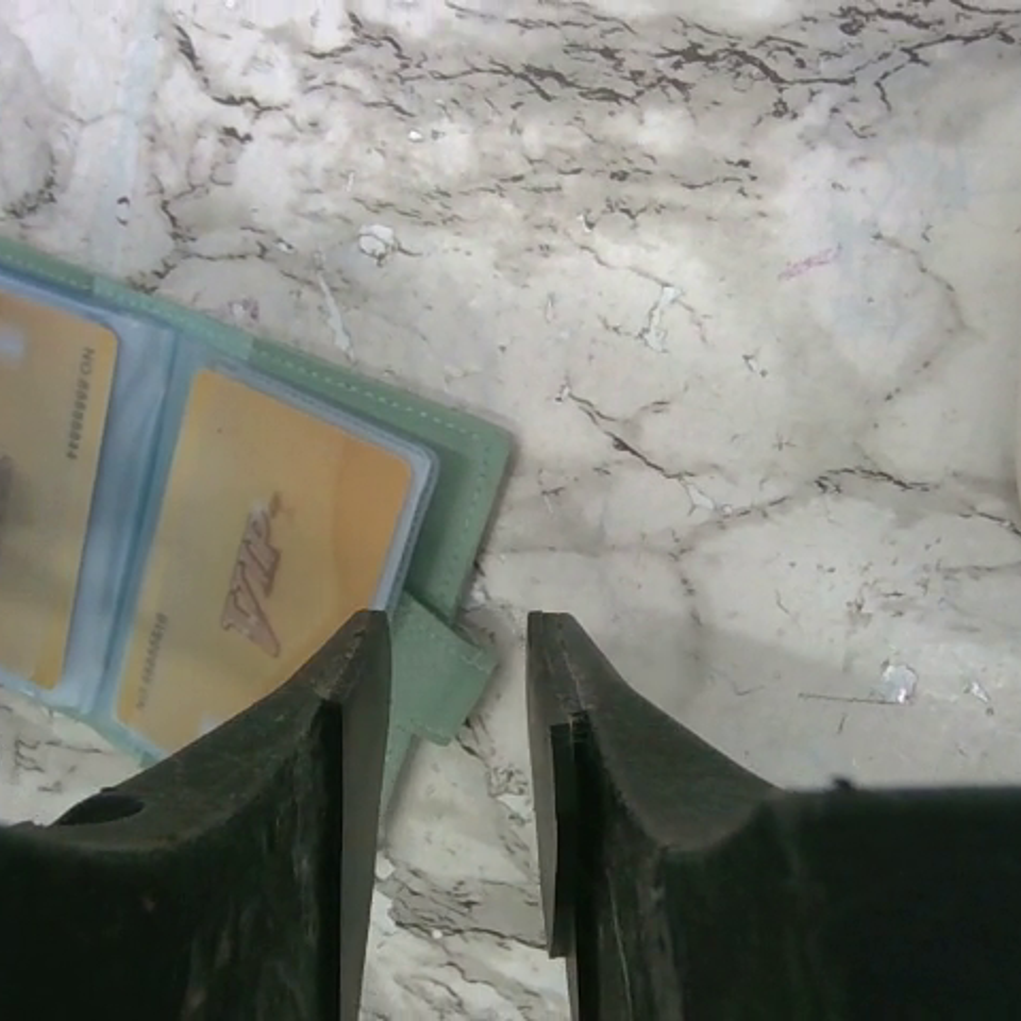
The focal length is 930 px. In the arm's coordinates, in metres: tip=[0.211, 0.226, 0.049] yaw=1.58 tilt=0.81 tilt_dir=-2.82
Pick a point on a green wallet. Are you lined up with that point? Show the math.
Green wallet: pixel (441, 660)
Where the gripper would land if lowered vertically: (525, 586)
Error right in the image ≈ -0.018 m
Error up in the image ≈ -0.016 m
Image right, in the arm's axes = (cos(yaw), sin(yaw)) = (cos(1.58), sin(1.58)) = (-0.009, 1.000)
Image up, in the arm's axes = (-sin(yaw), cos(yaw)) = (-1.000, -0.009)
Move = error right * image right + error up * image up = -0.018 * (-0.009, 1.000) + (-0.016) * (-1.000, -0.009) = (0.016, -0.018) m
Goal = tip + move = (0.211, 0.226) + (0.016, -0.018) = (0.227, 0.208) m
Distance to move = sqrt(0.016^2 + (-0.018)^2) = 0.024 m
Lined up (within 0.02 m)? 0.024 >= 0.02, so no
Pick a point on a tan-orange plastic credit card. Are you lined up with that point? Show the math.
Tan-orange plastic credit card: pixel (9, 377)
Where the gripper would land if lowered vertically: (525, 586)
Error right in the image ≈ -0.114 m
Error up in the image ≈ 0.044 m
Image right, in the arm's axes = (cos(yaw), sin(yaw)) = (cos(1.58), sin(1.58)) = (-0.009, 1.000)
Image up, in the arm's axes = (-sin(yaw), cos(yaw)) = (-1.000, -0.009)
Move = error right * image right + error up * image up = -0.114 * (-0.009, 1.000) + 0.044 * (-1.000, -0.009) = (-0.043, -0.114) m
Goal = tip + move = (0.211, 0.226) + (-0.043, -0.114) = (0.168, 0.112) m
Distance to move = sqrt((-0.043)^2 + (-0.114)^2) = 0.122 m
Lined up (within 0.02 m)? 0.122 >= 0.02, so no
